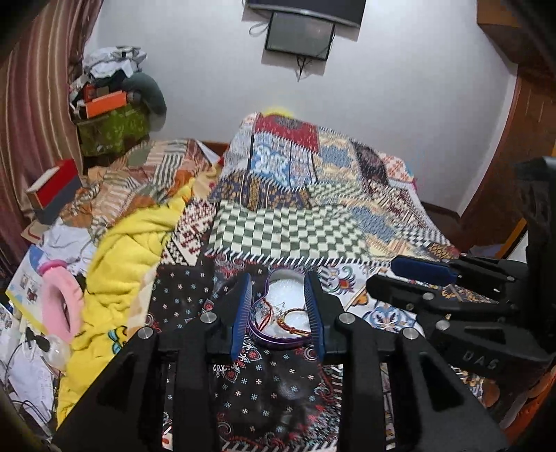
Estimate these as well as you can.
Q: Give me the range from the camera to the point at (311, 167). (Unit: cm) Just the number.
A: 65.7
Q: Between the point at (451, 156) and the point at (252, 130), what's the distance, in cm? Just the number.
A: 185.4
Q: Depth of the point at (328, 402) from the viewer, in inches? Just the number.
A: 6.4
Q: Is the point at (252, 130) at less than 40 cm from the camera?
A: no
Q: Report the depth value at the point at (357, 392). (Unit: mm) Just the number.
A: 44
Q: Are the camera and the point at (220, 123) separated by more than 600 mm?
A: yes
